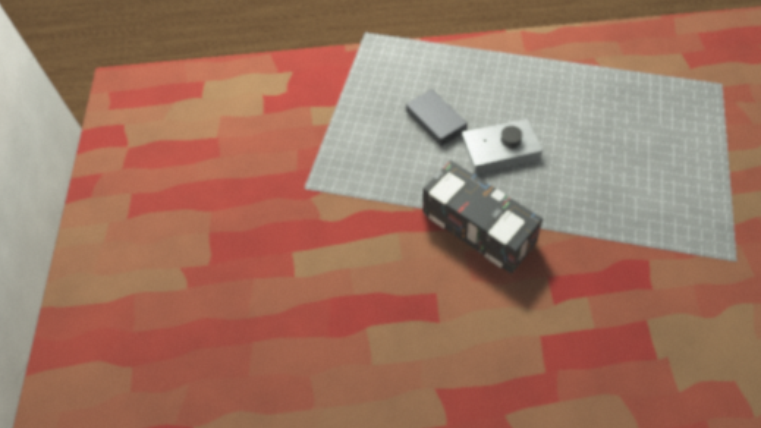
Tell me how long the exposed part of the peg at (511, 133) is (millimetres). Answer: 11
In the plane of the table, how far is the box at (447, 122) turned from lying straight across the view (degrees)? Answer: 55
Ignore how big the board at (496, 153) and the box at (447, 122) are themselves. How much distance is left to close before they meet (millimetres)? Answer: 7
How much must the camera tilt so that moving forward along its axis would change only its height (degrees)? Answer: 33
